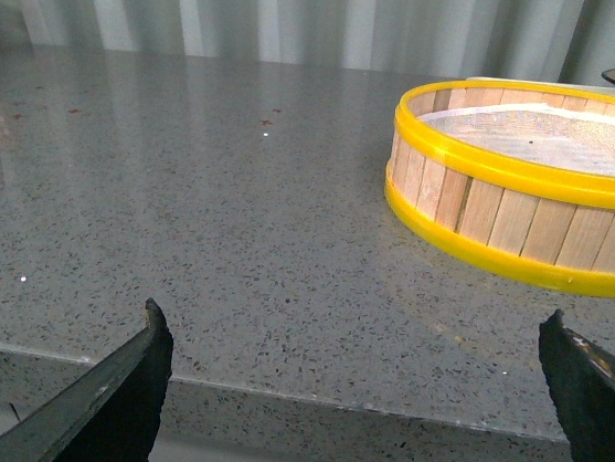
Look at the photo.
1. For this image, determine the depth of the steamer basket at pixel x=533, y=192.
219 mm
2. How much farther off is the table at pixel x=181, y=192 than the spot at x=117, y=229?
49 mm
3. i need the depth for the spot at x=583, y=340
89 mm
4. So which is further, the spot at x=195, y=262 or the spot at x=490, y=384?
The spot at x=195, y=262
5. How much farther than the spot at x=496, y=381 is the spot at x=264, y=239 from the camera?
89 mm
6. depth of the spot at x=371, y=333
204 mm
7. Say how far the spot at x=490, y=384 is from the steamer basket at pixel x=533, y=192.
99 mm
